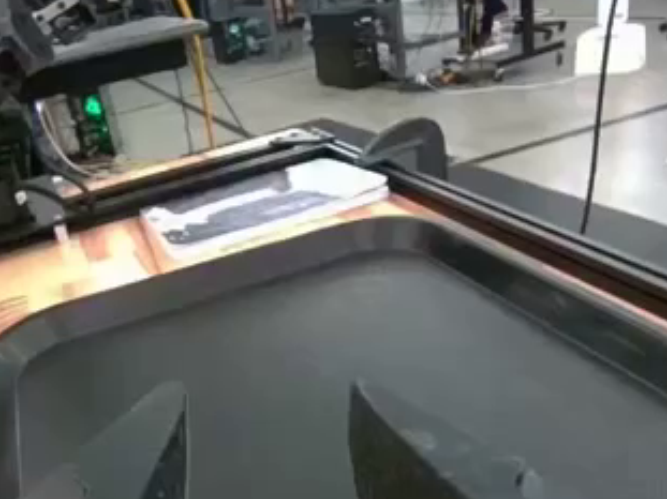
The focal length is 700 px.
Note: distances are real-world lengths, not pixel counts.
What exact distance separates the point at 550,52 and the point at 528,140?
1.751 meters

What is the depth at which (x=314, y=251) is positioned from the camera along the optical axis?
1.844 ft

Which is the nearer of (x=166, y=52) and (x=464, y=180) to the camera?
(x=166, y=52)

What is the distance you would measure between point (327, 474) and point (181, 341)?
0.581ft

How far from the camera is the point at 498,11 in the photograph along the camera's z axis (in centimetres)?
486.7

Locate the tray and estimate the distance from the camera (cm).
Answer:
[646,401], 37.3 cm

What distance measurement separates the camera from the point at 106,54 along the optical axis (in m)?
1.130

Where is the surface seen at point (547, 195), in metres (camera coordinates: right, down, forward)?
(0.815, -0.204, 2.894)

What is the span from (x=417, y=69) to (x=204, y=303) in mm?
4784

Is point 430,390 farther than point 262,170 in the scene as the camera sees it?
No

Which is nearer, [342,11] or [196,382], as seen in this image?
[196,382]

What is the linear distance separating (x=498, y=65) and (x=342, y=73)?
1077 millimetres

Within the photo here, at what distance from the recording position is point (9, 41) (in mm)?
504

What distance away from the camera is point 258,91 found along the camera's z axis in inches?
210.41

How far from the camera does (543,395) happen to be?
384 millimetres

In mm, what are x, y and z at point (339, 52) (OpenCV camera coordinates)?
(17, -1414, 5127)

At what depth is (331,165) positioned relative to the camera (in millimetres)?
767

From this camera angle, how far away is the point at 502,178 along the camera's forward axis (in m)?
3.129
